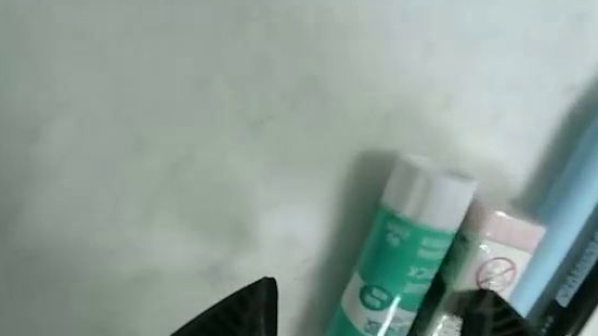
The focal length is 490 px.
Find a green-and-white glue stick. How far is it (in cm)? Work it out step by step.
Pixel: (426, 198)
Edge pixels: (346, 291), (412, 320)
Apparent span = √((412 − 346)² + (320 − 291)²) = 72 px
Real span ≈ 1.8 cm
Distance from the camera = focal length × real span ÷ apparent span = 490 × 1.8 ÷ 72 = 12.2 cm
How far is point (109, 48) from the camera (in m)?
0.12
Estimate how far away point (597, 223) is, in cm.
12.7
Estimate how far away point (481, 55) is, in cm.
11.4
